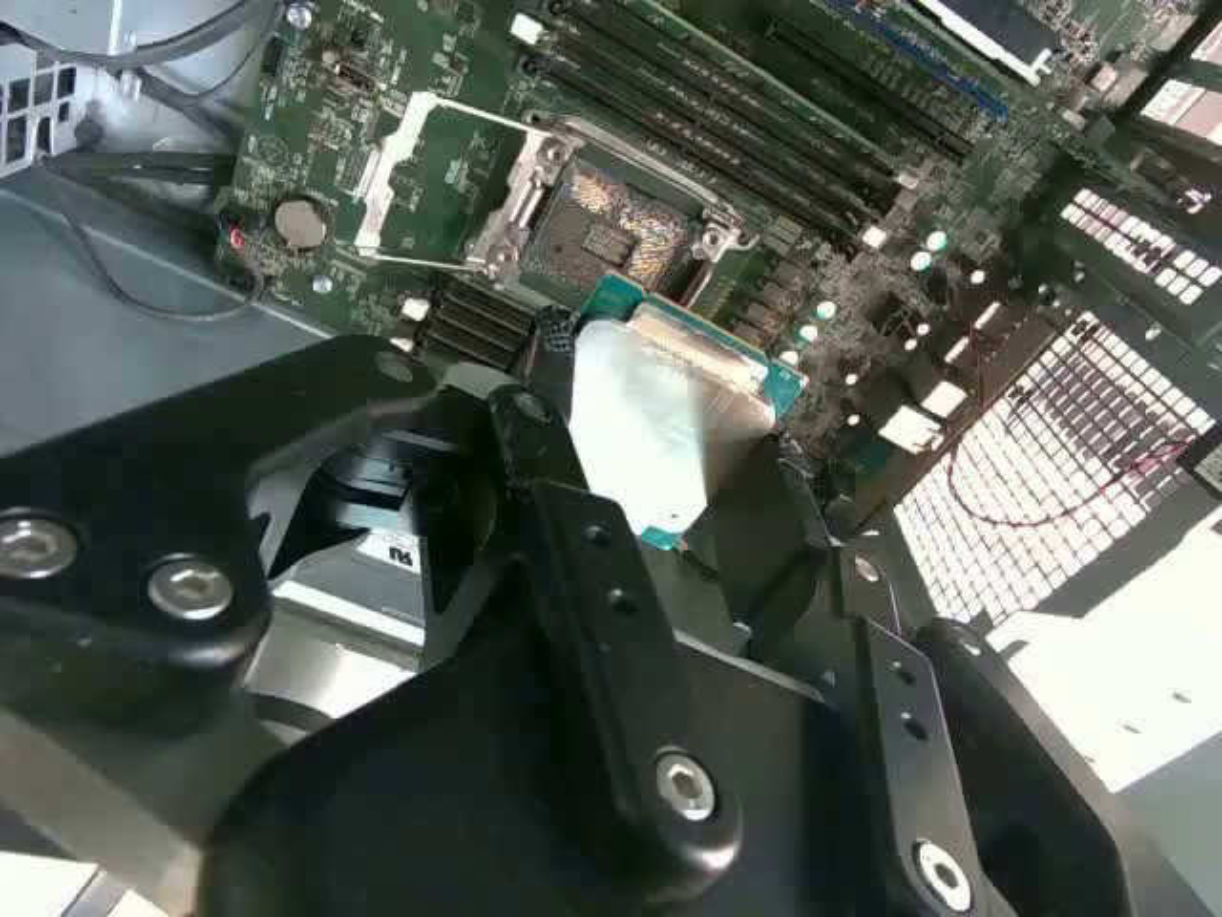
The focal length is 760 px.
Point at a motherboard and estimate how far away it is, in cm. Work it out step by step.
Position in the image: (808, 172)
Endpoints: (222, 227), (1014, 227)
Apparent size = 1014 − 222 = 792 px
Actual size ≈ 31.1 cm
Distance = focal length × actual size / apparent size = 760 × 31.1 / 792 = 29.8 cm
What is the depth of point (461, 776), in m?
0.06
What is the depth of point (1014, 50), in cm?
20.3
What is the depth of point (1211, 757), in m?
0.49
